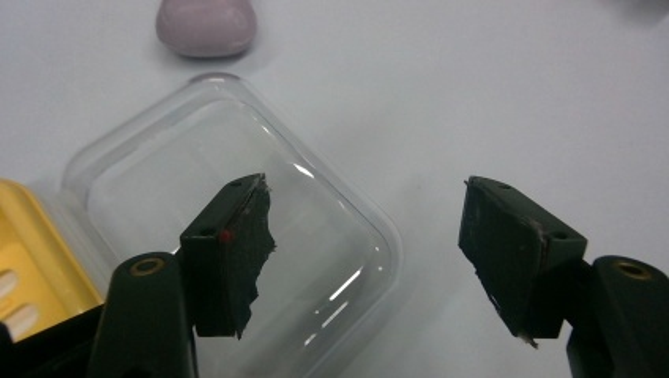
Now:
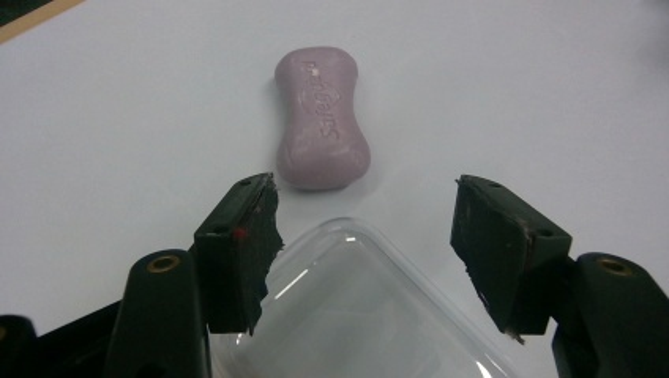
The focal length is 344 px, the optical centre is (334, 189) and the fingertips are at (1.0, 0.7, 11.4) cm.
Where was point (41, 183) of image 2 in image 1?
out of view
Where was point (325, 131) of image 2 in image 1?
out of view
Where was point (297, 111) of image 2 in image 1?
out of view
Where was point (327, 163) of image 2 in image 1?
[208, 23]
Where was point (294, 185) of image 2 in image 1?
[172, 47]
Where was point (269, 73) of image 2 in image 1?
out of view
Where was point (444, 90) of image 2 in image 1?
out of view
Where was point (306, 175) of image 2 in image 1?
[184, 34]
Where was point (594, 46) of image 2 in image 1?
out of view
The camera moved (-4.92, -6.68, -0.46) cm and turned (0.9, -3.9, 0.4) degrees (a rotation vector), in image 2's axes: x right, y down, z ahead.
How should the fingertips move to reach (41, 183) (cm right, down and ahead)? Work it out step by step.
Match in image 1: out of view, so can't triangulate
Depth ≈ 20.8 cm
Right of the camera ≈ -17.9 cm
Down from the camera ≈ -0.4 cm
Offset = (right, down, depth) - fingertips = (-17.9, -0.4, 20.8) - (1.0, 0.7, 11.4) = (-18.9, -1.1, 9.4) cm
Would the fingertips close on that exact spot? no
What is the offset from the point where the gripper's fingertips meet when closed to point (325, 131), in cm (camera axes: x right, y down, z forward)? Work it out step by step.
Match in image 1: out of view, so can't triangulate
Depth ≈ 18.0 cm
Right of the camera = (x - centre x) × depth / focal length = (325 - 334) × 18.0 / 344 = -0.5 cm
Down from the camera = (y - centre y) × depth / focal length = (131 - 189) × 18.0 / 344 = -3.0 cm
Offset = (right, down, depth) - fingertips = (-0.5, -3.0, 18.0) - (1.0, 0.7, 11.4) = (-1.5, -3.7, 6.6) cm
Would the fingertips close on that exact spot? no
